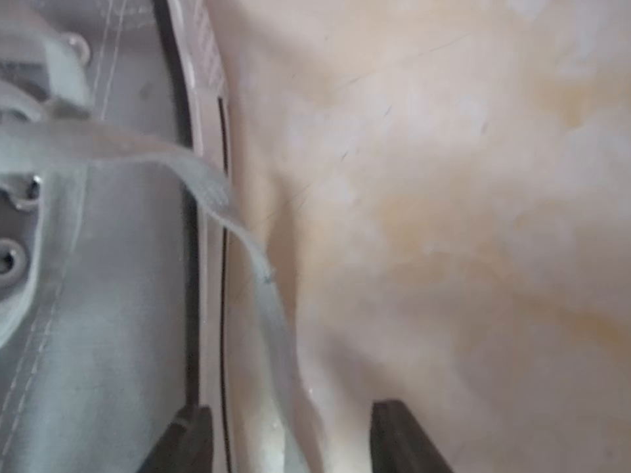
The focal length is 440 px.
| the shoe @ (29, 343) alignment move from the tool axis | Left 5.6 centimeters and up 1.8 centimeters |
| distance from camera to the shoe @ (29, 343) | 9.5 centimeters |
